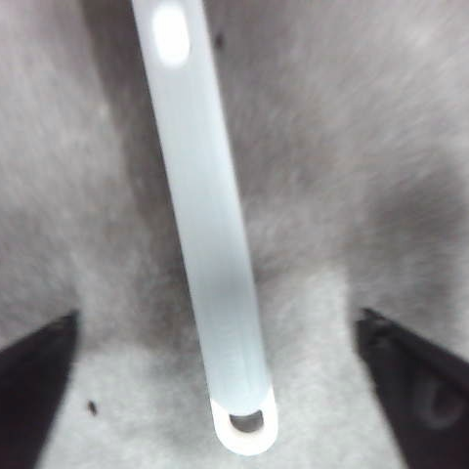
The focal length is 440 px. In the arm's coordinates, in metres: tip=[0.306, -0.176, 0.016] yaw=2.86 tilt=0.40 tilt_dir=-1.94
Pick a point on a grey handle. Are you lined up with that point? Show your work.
Grey handle: pixel (206, 225)
Spot straight below the gripper: (219, 324)
Error right in the picture ≈ -0.004 m
Error up in the picture ≈ 0.029 m
Picture right, in the arm's axes = (cos(yaw), sin(yaw)) = (cos(2.86), sin(2.86)) = (-0.961, 0.278)
Picture up, in the arm's axes = (-sin(yaw), cos(yaw)) = (-0.278, -0.961)
Move = error right * picture right + error up * picture up = -0.004 * (-0.961, 0.278) + 0.029 * (-0.278, -0.961) = (-0.004, -0.029) m
Target = tip + move = (0.306, -0.176) + (-0.004, -0.029) = (0.302, -0.205) m
Distance to move = sqrt((-0.004)^2 + (-0.029)^2) = 0.029 m
Lined up (within 0.02 m)? 0.029 >= 0.02, so no
